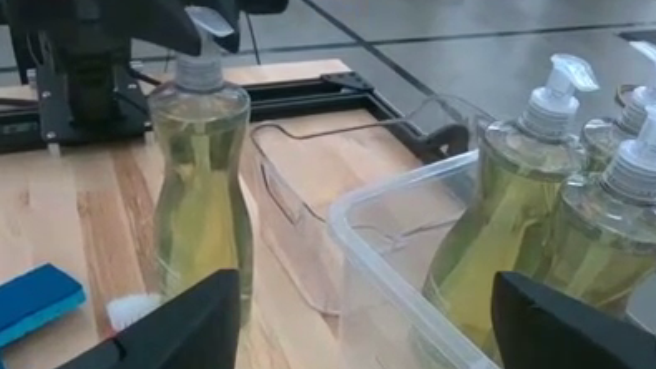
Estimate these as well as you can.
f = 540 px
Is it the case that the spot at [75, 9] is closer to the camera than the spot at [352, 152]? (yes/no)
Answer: Yes
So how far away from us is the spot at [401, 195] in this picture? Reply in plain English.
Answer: Around 14.4 inches.
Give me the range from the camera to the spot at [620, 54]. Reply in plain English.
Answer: That's 156.3 inches.
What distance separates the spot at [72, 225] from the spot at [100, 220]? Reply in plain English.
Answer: I get 1.0 inches.
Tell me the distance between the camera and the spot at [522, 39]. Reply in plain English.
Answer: Its depth is about 157.8 inches.
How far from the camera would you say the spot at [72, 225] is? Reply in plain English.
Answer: I'd say 20.4 inches.
